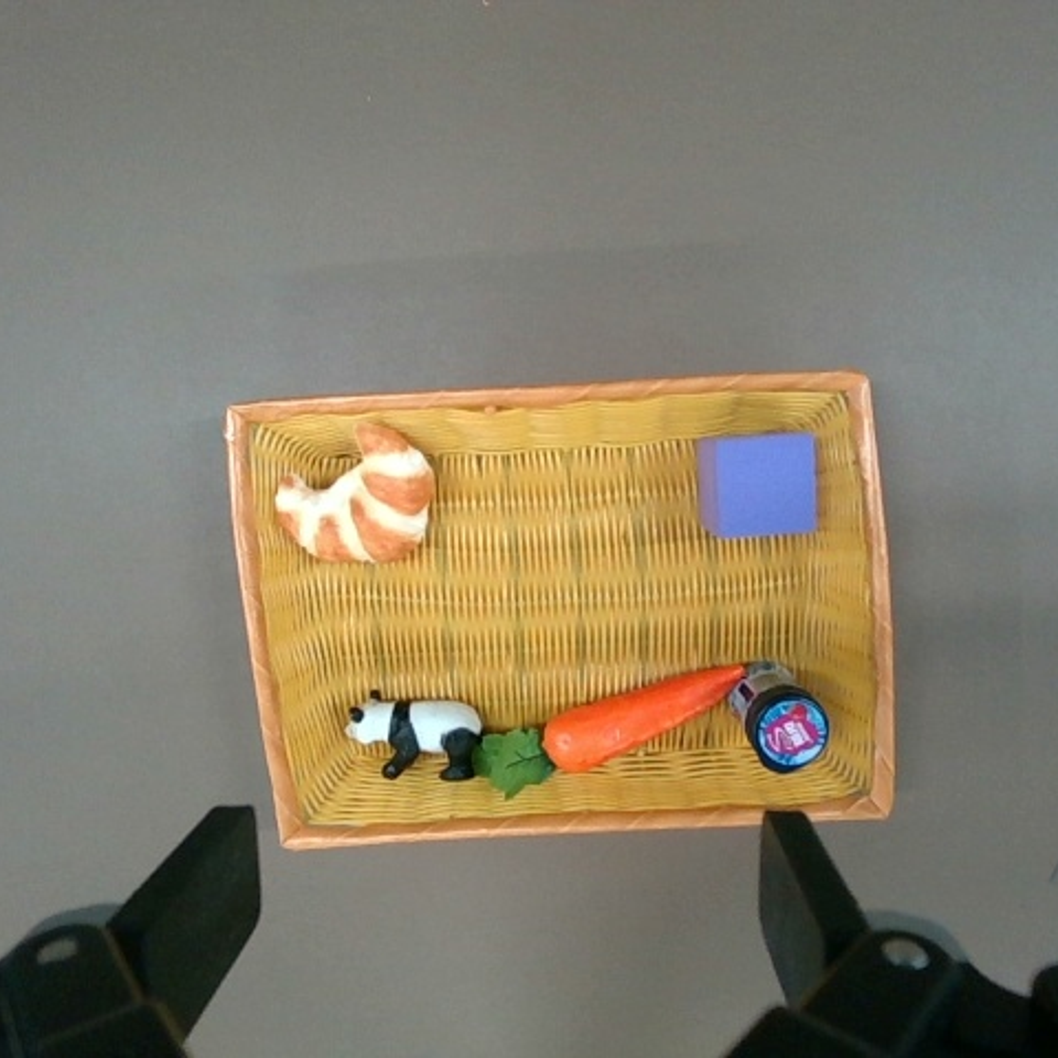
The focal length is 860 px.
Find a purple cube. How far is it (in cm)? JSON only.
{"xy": [754, 479], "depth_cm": 52.4}
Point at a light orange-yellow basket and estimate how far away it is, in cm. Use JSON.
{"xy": [567, 583], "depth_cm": 59.1}
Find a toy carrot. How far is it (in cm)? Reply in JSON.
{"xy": [602, 728], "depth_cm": 56.9}
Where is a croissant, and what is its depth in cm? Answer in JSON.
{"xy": [371, 516], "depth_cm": 53.8}
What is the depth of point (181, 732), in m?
0.60
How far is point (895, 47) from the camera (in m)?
0.56
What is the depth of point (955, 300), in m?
0.58
